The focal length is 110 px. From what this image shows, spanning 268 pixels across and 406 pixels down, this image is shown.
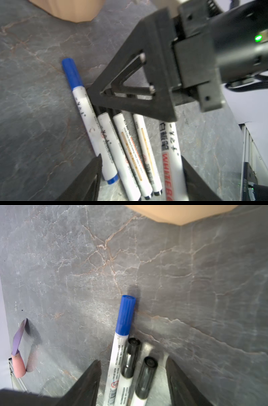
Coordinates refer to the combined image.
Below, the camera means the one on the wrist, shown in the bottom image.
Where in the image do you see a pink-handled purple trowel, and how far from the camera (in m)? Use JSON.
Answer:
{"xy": [19, 366], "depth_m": 0.341}

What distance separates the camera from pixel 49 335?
0.230 metres

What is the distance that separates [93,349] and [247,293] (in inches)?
6.41

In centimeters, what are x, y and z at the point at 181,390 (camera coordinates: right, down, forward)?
(2.8, 4.7, 6.9)

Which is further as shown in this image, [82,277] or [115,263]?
[82,277]

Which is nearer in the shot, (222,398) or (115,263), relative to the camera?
(222,398)

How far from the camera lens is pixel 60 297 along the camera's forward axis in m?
0.182

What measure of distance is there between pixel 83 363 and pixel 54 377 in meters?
0.135

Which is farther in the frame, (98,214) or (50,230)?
(50,230)

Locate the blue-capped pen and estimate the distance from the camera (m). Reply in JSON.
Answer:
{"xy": [125, 314], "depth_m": 0.100}

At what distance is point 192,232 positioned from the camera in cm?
7.4

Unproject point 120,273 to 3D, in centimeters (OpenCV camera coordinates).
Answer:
(-1.3, -3.0, 11.2)

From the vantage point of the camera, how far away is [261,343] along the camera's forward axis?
66 mm

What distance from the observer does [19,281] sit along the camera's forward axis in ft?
0.943

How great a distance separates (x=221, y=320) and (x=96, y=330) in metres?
0.127

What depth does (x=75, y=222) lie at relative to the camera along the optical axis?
137mm

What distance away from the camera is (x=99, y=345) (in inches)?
5.76

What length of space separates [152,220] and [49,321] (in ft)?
0.793

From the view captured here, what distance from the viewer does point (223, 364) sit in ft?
0.253
